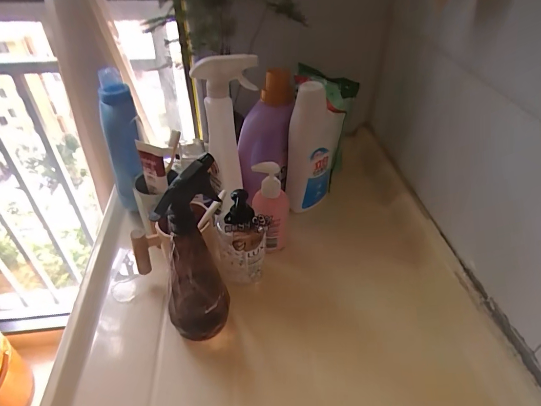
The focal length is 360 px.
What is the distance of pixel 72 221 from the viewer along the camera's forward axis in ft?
3.970

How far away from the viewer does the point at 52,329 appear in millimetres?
1366

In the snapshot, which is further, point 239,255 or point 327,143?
point 327,143

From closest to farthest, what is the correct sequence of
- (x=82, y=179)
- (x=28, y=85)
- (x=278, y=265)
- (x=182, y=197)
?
(x=182, y=197), (x=278, y=265), (x=28, y=85), (x=82, y=179)

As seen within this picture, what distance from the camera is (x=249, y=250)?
0.512 meters

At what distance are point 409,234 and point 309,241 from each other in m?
0.178

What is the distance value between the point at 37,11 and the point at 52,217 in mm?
635

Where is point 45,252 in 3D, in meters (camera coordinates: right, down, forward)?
(-0.766, 0.169, 1.229)

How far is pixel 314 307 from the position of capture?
0.560m

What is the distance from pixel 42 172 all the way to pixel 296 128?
0.882 meters

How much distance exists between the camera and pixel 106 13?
2.165 ft

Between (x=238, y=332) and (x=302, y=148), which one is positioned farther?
(x=302, y=148)

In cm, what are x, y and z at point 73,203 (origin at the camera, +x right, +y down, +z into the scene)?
(-62.6, 0.2, 114.6)

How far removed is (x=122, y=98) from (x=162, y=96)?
0.397m

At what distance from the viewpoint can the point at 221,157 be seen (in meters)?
0.599

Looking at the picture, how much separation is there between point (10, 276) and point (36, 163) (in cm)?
56.7

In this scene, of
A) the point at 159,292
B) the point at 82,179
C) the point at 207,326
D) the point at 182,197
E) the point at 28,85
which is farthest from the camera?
the point at 82,179

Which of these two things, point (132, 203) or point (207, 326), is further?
point (132, 203)

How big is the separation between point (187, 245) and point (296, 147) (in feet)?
0.959

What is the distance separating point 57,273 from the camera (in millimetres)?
1309

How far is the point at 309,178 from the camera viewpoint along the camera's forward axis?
647 mm

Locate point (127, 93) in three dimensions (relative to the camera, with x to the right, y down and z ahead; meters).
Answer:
(-0.237, -0.182, 0.599)

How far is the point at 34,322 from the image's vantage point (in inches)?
53.34
